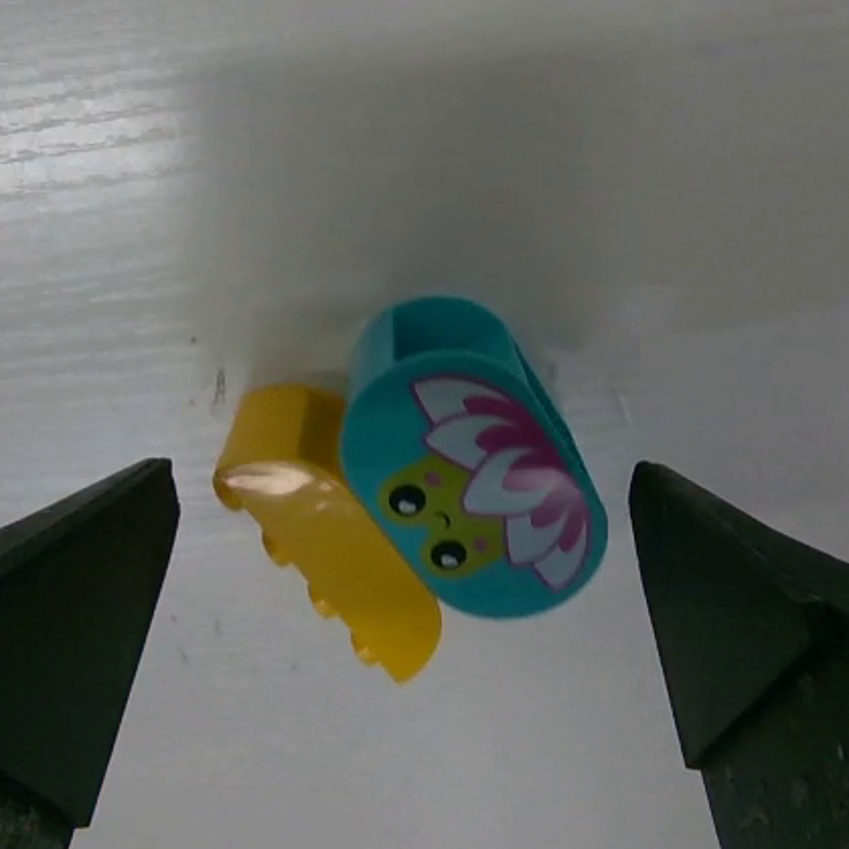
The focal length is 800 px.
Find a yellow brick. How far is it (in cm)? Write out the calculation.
Location: (323, 556)
Endpoints: (254, 390), (383, 669)
Span in pixels = sqrt((383 - 254)^2 + (669 - 390)^2) = 307 px
Real span: about 6.4 cm
Depth = focal length * real span / span in pixels = 800 * 6.4 / 307 = 16.7 cm
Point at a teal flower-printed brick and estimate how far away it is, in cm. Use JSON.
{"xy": [475, 485], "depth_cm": 14.8}
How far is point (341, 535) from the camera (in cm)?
15.2
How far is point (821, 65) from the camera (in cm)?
15.0
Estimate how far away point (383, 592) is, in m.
0.158
